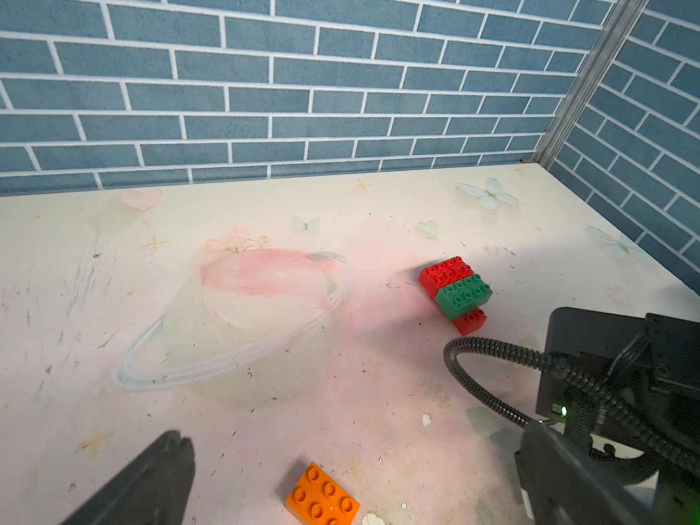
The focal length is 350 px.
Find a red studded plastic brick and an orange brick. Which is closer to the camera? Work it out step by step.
Red studded plastic brick: at (452, 270), depth: about 43.7 cm
Orange brick: at (320, 502), depth: about 26.3 cm
Depths: 26.3 < 43.7
Answer: orange brick
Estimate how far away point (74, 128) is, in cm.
45.3
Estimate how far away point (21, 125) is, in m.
0.430
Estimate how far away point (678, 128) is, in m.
0.593
